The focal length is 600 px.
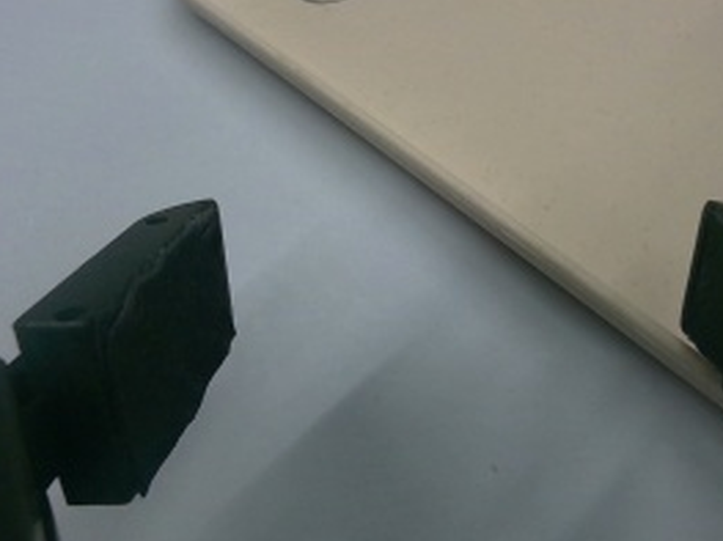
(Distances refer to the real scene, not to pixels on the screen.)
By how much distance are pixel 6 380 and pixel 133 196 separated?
10.1 centimetres

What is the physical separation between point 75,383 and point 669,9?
0.171m

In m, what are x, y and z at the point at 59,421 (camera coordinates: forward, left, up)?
(0.073, 0.035, -0.018)

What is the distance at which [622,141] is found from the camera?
13.8 cm

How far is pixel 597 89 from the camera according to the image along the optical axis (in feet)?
0.486

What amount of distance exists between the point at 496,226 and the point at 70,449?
89 millimetres

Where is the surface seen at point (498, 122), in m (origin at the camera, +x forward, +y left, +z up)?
(0.149, -0.035, 0.038)

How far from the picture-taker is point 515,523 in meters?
0.104

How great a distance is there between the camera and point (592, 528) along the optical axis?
0.101m

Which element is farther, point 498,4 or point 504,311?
point 498,4

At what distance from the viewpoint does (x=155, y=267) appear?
0.082 m

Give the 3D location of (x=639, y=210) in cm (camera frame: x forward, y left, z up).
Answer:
(12.8, -6.2, 1.4)

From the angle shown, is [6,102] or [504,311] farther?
[6,102]

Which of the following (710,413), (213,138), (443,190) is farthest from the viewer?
(213,138)

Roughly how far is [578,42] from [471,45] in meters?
0.030

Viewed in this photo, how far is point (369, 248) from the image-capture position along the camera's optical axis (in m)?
0.141

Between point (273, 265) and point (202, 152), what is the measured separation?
46 mm

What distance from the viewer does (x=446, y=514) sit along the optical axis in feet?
0.352

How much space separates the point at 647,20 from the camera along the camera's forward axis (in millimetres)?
157

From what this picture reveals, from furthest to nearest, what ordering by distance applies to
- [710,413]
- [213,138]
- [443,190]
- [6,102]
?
[6,102], [213,138], [443,190], [710,413]

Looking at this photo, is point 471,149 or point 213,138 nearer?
point 471,149

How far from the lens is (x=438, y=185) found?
138 mm

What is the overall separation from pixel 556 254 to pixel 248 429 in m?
0.072
